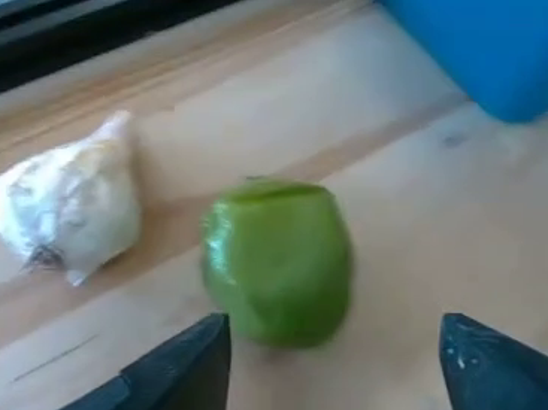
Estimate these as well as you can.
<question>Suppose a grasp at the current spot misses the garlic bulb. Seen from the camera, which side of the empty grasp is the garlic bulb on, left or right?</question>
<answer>left</answer>
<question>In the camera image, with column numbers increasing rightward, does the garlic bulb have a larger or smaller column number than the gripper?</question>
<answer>smaller</answer>
